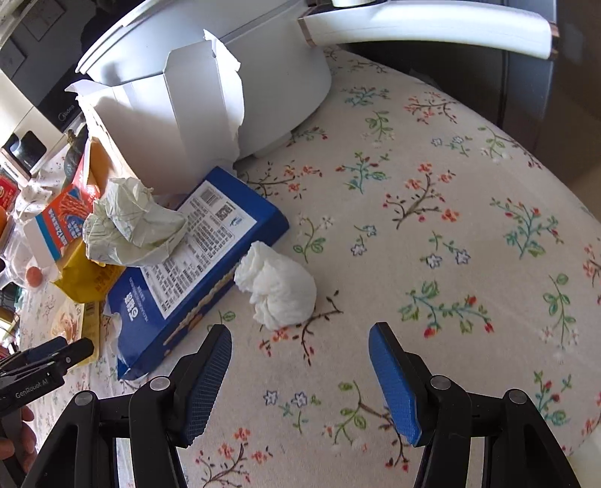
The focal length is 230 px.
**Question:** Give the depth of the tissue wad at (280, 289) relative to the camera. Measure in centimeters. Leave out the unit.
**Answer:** 13.9

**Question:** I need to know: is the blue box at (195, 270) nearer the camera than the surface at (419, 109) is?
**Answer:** Yes.

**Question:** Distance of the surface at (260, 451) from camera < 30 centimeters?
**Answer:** Yes.

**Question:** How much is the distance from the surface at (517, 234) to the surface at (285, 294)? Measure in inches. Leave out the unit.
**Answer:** 5.8

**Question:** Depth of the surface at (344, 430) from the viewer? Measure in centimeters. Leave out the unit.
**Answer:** 11.9

